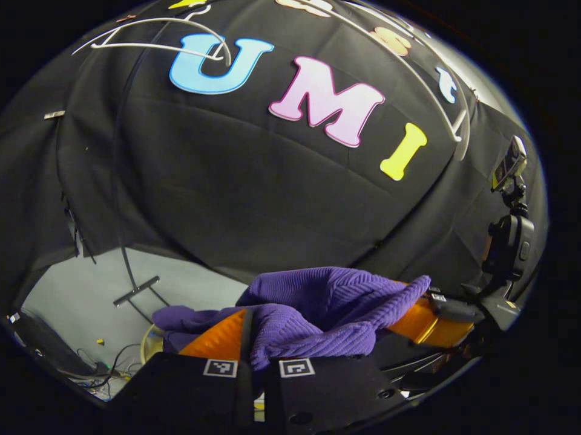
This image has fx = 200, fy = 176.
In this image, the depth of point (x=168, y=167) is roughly 0.534m.
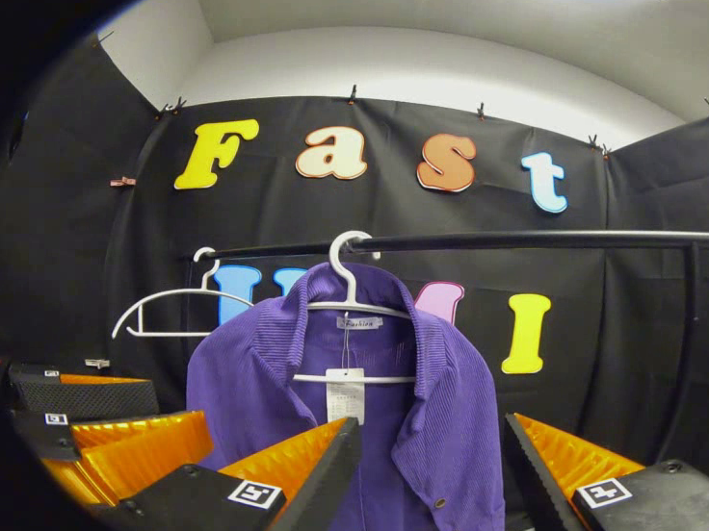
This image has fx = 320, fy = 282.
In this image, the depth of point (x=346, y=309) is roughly 0.344m.
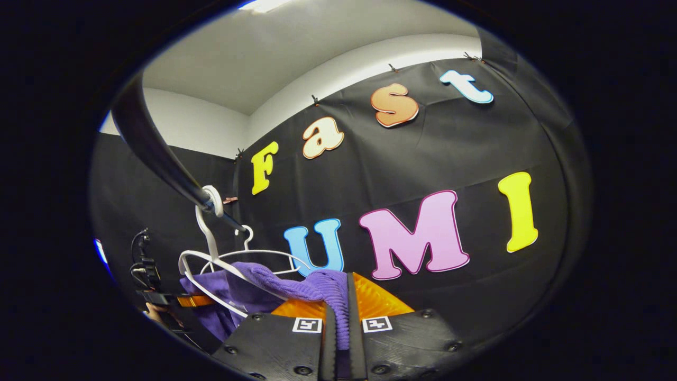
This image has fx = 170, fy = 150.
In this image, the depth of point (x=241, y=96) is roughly 1.506m.
